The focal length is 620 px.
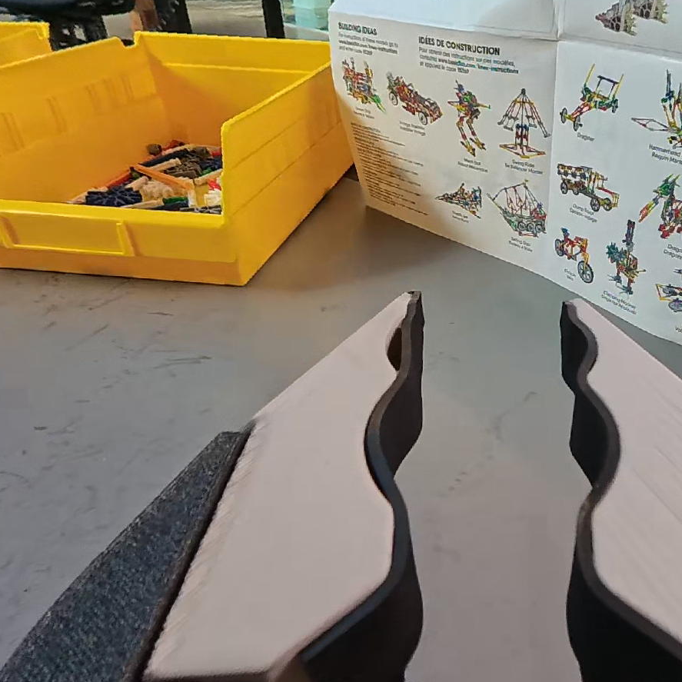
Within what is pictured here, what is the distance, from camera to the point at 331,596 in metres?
0.07

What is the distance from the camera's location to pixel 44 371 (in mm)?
367

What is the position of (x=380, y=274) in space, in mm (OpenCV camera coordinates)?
(34, -43, 427)

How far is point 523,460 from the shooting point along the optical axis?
262 millimetres

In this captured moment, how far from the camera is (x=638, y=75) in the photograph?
0.951ft

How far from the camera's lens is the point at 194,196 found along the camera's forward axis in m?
0.55

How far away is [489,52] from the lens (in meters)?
0.36

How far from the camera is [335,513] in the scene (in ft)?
0.27

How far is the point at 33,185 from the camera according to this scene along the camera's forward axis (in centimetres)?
52.9

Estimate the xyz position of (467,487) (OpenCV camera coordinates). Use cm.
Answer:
(5.6, 6.2, 25.4)

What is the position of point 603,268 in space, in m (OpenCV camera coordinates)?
(0.161, -0.044, 0.349)

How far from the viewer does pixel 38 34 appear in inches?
26.12
